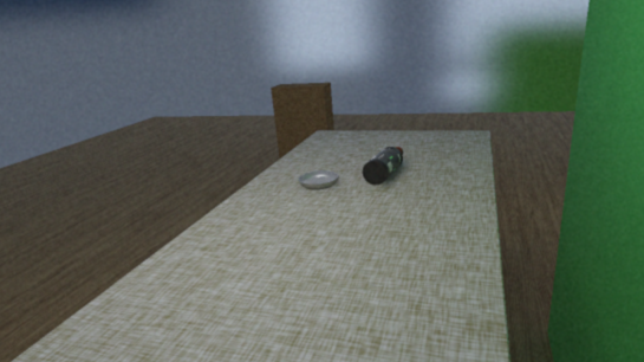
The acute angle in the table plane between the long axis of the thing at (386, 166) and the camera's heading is 29 deg.
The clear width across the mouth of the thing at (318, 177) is 9.6 cm.
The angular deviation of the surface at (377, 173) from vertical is 0 deg.
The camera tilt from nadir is 70 deg.
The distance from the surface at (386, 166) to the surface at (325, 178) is 17.0 cm.
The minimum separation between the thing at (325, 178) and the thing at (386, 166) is 6.3 cm.
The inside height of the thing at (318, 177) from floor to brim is 1.4 cm.
